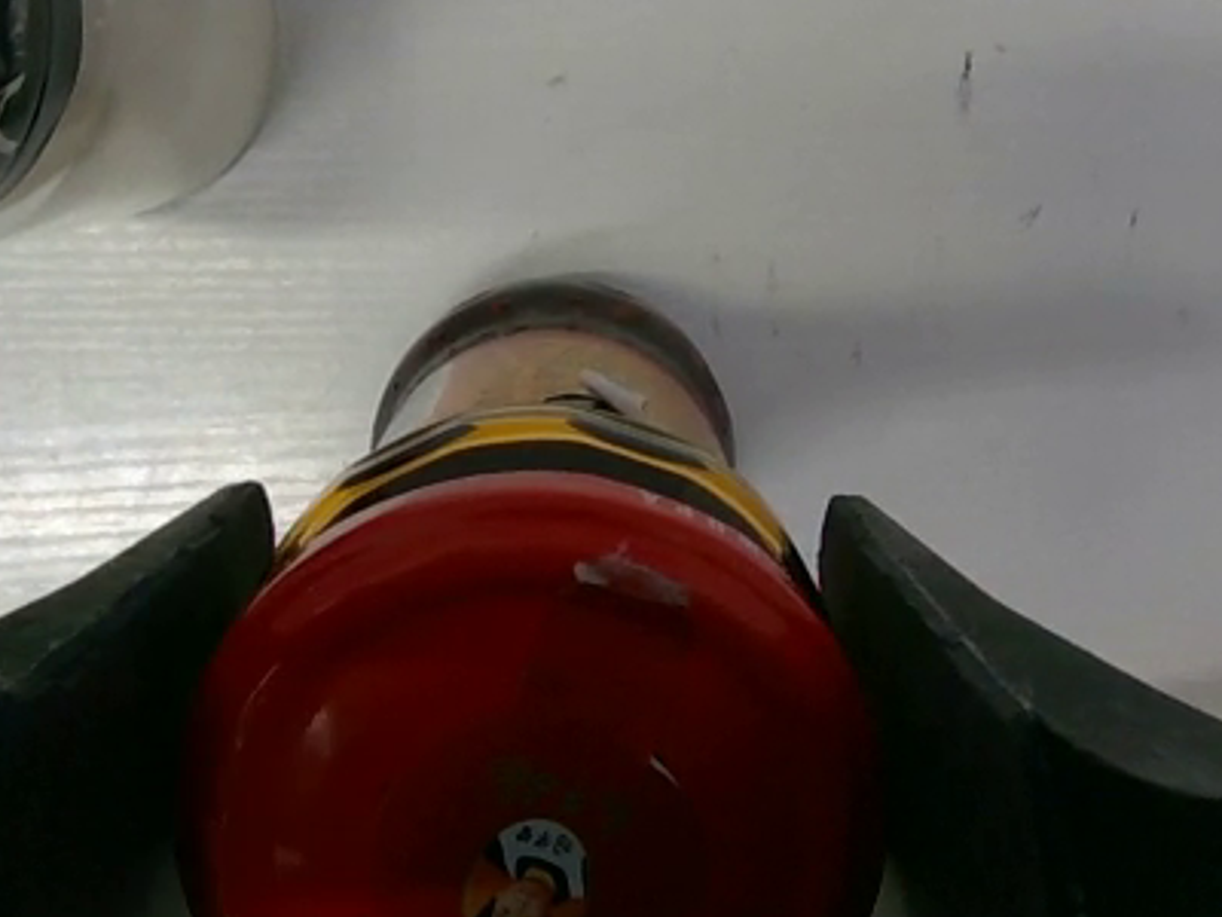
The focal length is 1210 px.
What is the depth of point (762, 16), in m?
0.218
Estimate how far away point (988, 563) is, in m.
0.244
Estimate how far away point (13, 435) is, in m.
0.234
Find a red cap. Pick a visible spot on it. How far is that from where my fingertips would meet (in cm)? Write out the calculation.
Where the fingertips would meet: pixel (547, 519), depth: about 14.9 cm
Red cap: pixel (536, 790), depth: about 10.2 cm
Ahead = object depth - fingertip depth = 10.2 - 14.9 = -4.7 cm
Right of the fingertips: about 0.1 cm
Down from the fingertips: about 1.7 cm
Straight-line distance = sqrt(ahead^2 + right^2 + down^2) = sqrt((-4.7)^2 + 0.1^2 + 1.7^2) = 5.0 cm
